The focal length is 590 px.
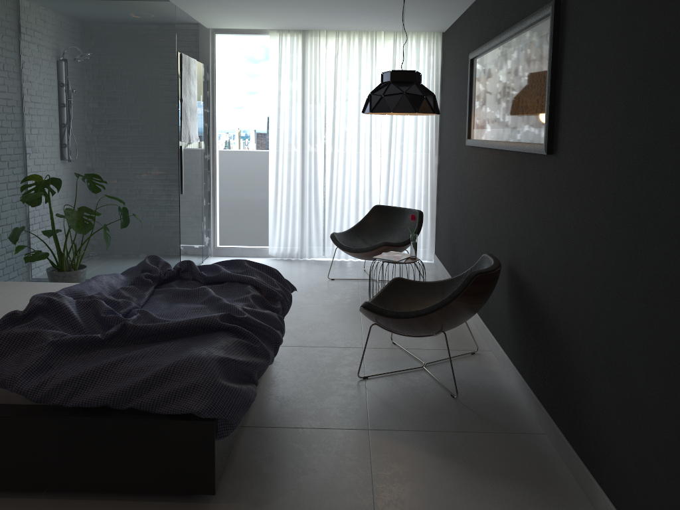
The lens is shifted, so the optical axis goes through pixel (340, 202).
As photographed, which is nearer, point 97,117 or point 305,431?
point 305,431

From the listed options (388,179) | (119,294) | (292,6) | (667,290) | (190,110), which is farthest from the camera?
(388,179)

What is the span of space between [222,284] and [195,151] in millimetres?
2931

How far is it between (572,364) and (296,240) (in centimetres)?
427

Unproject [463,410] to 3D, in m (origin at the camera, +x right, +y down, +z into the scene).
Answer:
(0.64, 1.08, 3.05)

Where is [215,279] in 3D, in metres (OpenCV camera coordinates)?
(-0.69, 0.43, 3.27)

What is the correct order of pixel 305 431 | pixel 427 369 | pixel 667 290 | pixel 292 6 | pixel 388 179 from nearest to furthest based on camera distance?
pixel 667 290
pixel 305 431
pixel 427 369
pixel 292 6
pixel 388 179

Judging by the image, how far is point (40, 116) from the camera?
5267mm

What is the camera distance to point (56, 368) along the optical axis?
7.73 feet

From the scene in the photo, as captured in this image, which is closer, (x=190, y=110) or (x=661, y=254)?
(x=661, y=254)

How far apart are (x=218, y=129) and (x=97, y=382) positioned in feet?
14.7

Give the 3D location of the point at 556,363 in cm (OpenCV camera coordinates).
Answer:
(101, 75, 273)

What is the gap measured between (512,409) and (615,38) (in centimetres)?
192

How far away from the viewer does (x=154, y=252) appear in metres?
5.40

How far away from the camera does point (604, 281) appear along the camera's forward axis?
2.24 metres

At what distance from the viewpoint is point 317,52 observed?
626 cm

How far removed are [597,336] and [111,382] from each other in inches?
75.1

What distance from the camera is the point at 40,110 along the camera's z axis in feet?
17.3

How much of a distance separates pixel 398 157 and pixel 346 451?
13.6ft

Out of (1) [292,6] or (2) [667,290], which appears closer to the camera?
(2) [667,290]

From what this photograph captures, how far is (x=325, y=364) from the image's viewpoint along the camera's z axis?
142 inches

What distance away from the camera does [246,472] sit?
2460 millimetres

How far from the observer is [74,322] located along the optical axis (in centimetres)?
260
